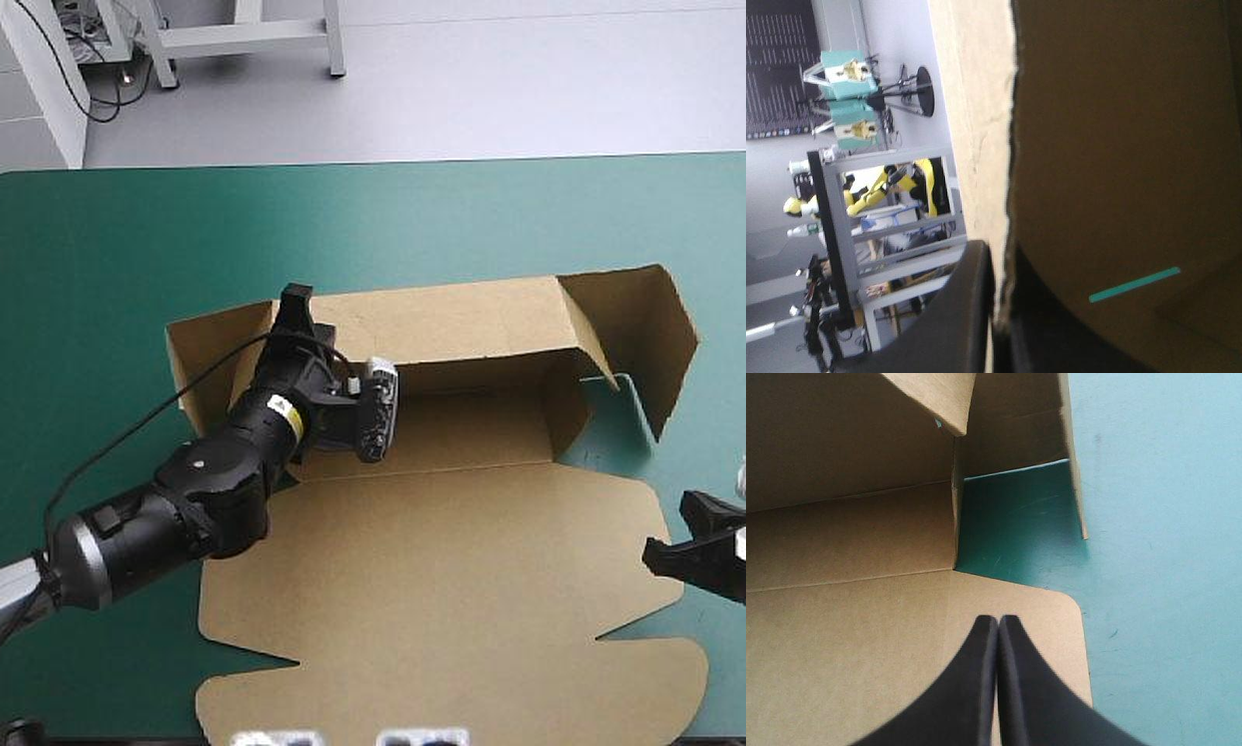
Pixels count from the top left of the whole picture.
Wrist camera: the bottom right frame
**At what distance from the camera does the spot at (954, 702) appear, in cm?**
7.3 cm

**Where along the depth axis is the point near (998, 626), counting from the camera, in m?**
0.109 m

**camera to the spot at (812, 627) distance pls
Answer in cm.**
31.1 cm

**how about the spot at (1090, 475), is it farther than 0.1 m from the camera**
yes

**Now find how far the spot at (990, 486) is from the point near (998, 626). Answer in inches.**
9.9 in

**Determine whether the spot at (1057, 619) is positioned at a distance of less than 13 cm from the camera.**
no

